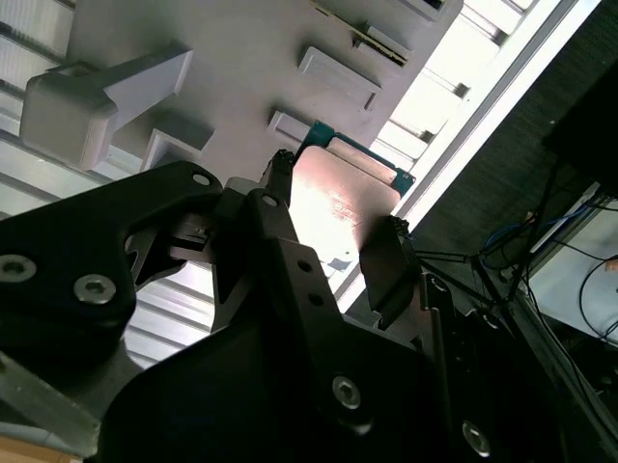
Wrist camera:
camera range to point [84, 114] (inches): 5.6
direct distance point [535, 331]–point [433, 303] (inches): 47.0
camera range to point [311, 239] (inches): 6.2
